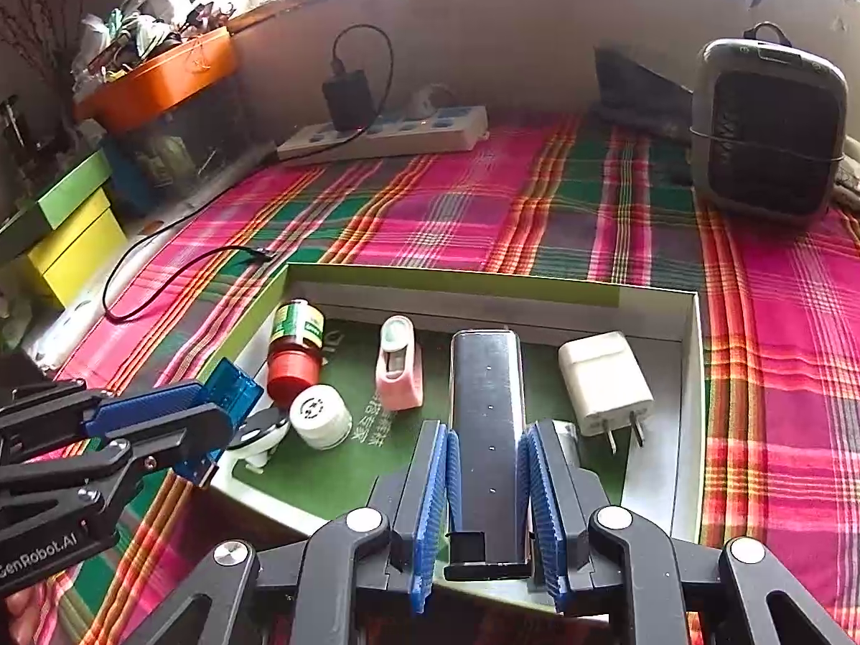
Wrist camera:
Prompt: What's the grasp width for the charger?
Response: Around 0.034 m, I'd say.

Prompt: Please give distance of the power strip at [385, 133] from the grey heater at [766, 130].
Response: The distance is about 0.368 m.

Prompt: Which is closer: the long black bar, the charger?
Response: It's the long black bar.

